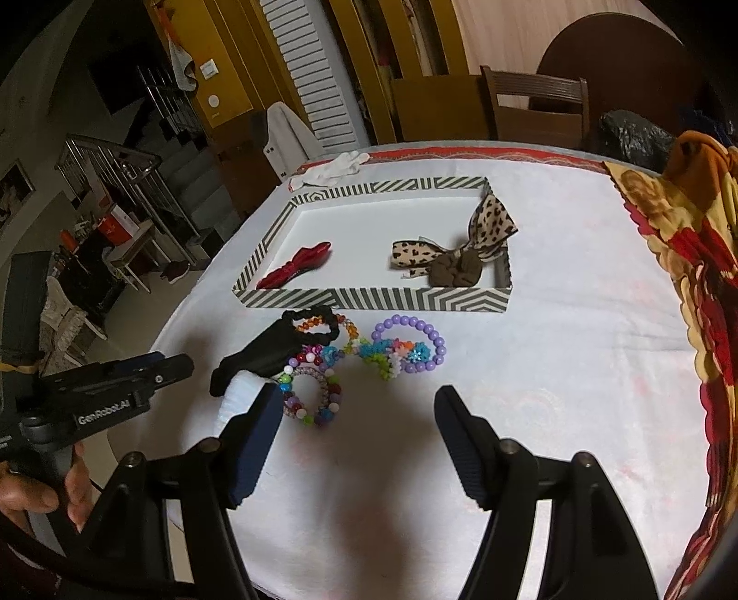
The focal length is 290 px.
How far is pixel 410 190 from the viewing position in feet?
1.38

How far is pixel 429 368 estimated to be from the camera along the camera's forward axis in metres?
0.25

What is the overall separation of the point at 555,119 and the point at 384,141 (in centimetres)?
71.2

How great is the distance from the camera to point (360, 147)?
1.15m

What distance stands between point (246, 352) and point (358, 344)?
0.12 metres

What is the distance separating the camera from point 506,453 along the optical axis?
2.66 inches

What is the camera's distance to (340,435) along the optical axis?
22.6cm

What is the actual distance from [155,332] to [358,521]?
2.20 meters

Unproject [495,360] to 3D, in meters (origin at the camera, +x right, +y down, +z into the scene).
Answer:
(0.116, 0.054, 0.237)

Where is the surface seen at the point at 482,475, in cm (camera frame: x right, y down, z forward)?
(3.3, 4.9, 6.4)

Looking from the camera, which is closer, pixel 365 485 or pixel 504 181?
pixel 365 485

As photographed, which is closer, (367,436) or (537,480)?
(537,480)

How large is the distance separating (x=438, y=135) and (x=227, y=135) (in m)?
0.89

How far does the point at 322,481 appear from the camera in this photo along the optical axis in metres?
0.20

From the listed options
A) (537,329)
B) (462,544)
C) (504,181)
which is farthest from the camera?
(504,181)

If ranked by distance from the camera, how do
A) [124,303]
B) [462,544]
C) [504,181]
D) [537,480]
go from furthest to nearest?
[124,303]
[504,181]
[462,544]
[537,480]

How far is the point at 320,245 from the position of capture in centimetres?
35.9

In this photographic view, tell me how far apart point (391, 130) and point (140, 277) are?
9.854 feet

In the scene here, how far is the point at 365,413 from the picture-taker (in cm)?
23.5

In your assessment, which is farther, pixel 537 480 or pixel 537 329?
pixel 537 329

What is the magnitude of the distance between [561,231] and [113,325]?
3.39 meters

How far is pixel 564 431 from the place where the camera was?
6.93 inches

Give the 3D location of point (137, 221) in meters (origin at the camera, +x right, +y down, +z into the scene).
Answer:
(-2.235, -0.814, 1.990)
